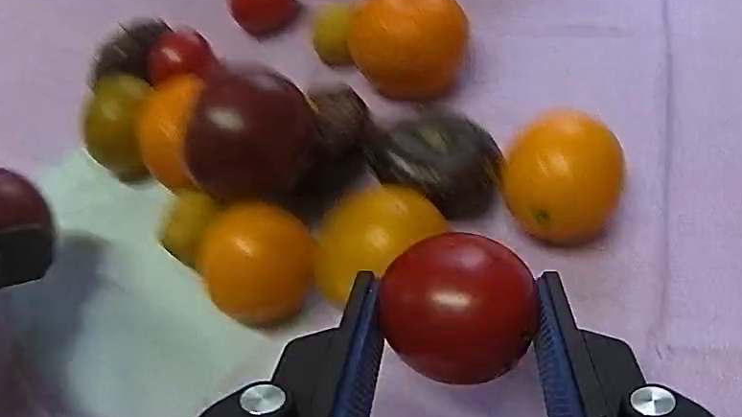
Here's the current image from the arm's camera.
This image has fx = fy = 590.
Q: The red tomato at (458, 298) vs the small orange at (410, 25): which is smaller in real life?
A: red tomato
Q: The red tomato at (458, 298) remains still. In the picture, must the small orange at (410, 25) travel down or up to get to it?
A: down
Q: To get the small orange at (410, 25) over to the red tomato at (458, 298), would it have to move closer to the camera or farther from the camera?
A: closer
